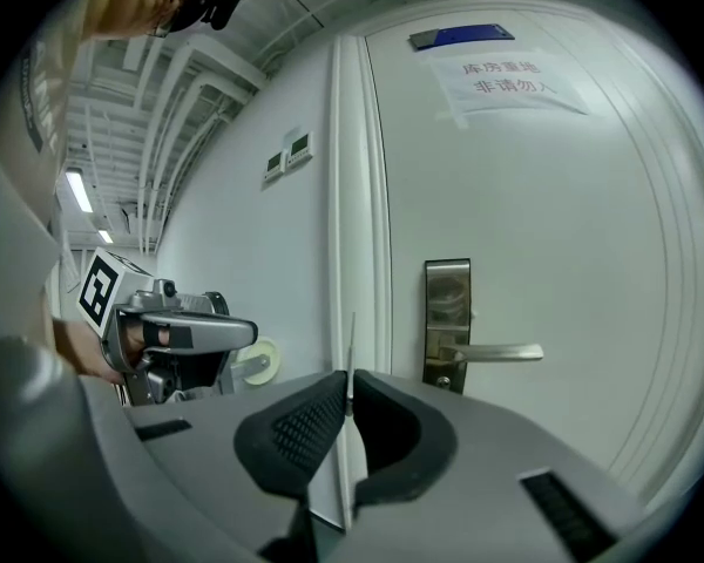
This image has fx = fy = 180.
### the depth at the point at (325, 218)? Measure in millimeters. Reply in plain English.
The camera is 370 mm from the point at (325, 218).

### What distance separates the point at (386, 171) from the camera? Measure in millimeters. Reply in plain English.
Roughly 308 mm from the viewpoint.

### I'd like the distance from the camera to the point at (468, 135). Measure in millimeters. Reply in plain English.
Roughly 228 mm.

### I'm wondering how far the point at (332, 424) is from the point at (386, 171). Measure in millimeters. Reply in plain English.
Close to 377 mm.

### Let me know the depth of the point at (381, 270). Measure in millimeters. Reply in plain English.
309 mm, roughly.

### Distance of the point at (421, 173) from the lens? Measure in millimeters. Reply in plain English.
About 275 mm.

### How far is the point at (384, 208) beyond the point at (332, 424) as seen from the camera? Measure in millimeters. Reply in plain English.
My estimate is 225 mm.

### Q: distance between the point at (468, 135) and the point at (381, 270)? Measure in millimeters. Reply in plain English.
Straight line: 297 mm.

